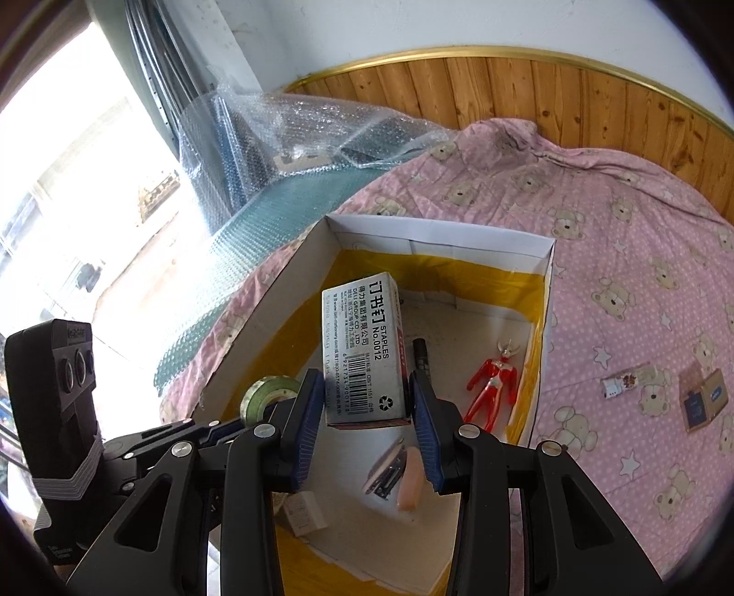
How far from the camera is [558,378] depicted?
8.86 inches

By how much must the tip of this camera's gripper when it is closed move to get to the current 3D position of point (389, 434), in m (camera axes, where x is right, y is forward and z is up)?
(0.024, 0.121, -0.089)

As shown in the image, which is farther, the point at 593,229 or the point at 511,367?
the point at 593,229

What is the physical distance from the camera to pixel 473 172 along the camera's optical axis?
1.383ft

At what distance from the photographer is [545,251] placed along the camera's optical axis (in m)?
0.188

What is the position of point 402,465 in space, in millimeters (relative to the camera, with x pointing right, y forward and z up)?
(33, 213, -138)

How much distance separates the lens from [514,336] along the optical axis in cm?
26.0

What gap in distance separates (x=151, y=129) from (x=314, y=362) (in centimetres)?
103.5

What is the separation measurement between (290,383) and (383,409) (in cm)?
7.3

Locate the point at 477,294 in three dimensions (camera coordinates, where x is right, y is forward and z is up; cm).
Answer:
(11.6, 27.1, 1.0)

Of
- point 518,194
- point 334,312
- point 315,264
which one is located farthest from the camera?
point 518,194

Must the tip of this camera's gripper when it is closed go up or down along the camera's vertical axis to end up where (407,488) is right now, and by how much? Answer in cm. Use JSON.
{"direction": "down", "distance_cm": 11.6}

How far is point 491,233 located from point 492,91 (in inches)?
17.33

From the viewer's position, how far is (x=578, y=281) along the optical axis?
27.1cm

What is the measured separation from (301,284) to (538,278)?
222mm

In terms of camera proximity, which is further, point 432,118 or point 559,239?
point 432,118

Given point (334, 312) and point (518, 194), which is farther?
point (518, 194)

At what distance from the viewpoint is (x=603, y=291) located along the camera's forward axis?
0.825 ft

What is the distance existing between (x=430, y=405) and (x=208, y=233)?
0.948m

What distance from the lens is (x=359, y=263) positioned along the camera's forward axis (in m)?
0.318

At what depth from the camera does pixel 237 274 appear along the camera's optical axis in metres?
0.510

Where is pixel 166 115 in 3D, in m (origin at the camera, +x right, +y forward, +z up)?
(-0.612, 0.569, 0.584)

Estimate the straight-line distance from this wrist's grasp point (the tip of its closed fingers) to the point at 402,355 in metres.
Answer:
0.024

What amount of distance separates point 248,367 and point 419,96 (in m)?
0.643

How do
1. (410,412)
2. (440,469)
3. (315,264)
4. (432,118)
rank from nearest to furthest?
(440,469)
(410,412)
(315,264)
(432,118)

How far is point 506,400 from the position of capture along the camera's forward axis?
227 mm

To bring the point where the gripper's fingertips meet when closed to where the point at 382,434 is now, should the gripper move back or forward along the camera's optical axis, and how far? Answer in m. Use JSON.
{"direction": "forward", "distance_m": 0.123}
